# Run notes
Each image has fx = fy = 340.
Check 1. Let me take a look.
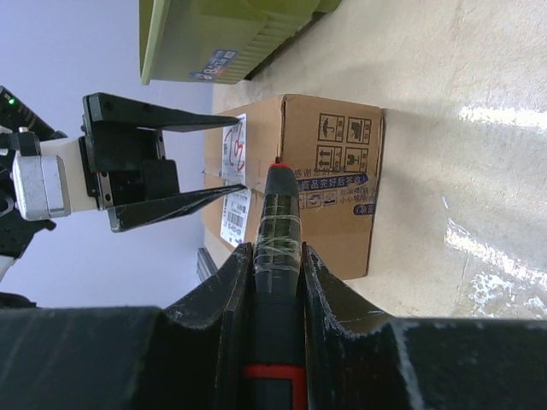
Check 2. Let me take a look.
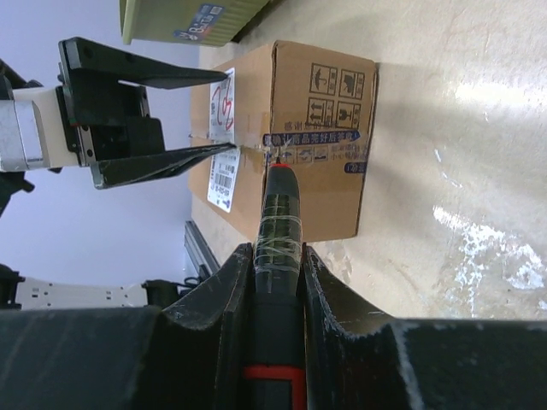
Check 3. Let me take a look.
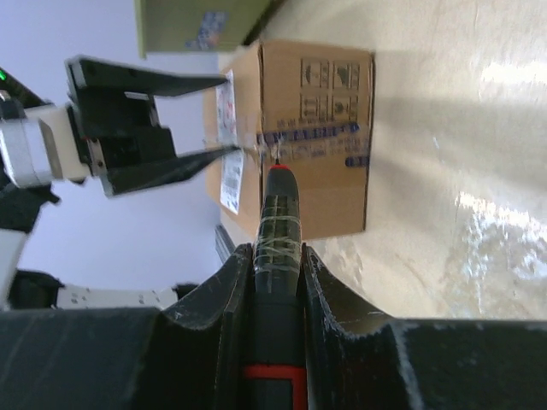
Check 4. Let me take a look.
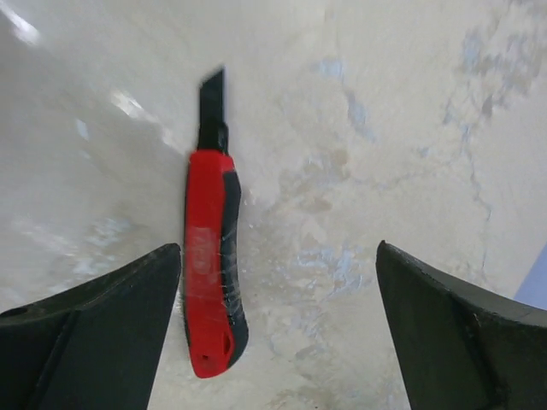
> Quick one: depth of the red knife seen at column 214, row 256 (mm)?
209 millimeters or so.
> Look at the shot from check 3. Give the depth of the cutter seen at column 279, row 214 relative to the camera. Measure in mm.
Its depth is about 138 millimeters.
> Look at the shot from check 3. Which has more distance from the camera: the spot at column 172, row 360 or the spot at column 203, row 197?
The spot at column 203, row 197 is farther.
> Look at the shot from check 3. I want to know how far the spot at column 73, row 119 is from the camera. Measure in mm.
The spot at column 73, row 119 sits about 265 millimeters away.
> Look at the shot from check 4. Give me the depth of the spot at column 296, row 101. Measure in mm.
Roughly 226 millimeters.
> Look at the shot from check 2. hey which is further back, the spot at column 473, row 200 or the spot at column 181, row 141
The spot at column 181, row 141.
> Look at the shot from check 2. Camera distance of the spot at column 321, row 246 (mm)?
348 millimeters.
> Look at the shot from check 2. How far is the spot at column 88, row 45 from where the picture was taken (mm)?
About 242 millimeters.
